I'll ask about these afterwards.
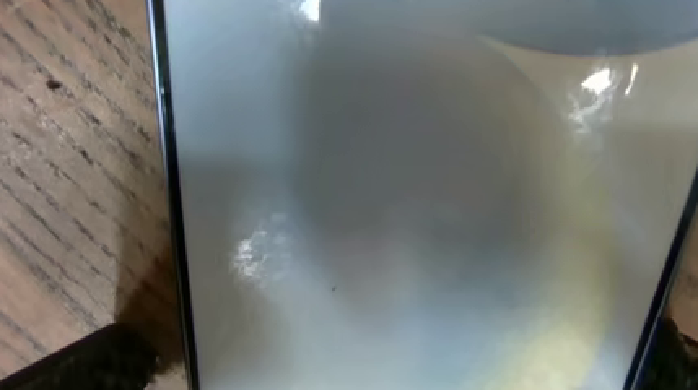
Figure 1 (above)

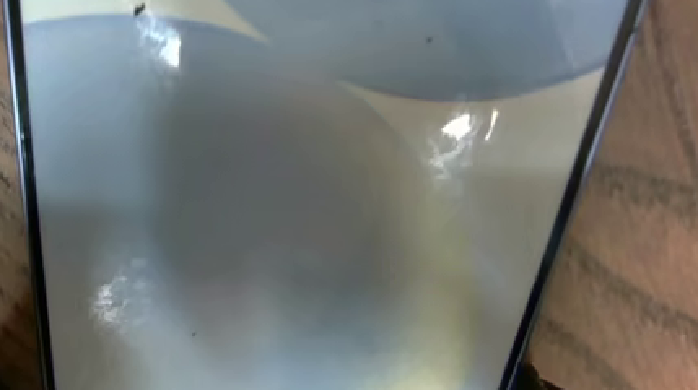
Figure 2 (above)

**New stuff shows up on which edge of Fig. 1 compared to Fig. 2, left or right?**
left

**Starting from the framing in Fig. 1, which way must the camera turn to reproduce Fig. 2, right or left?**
right

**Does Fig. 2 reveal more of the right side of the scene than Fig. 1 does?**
yes

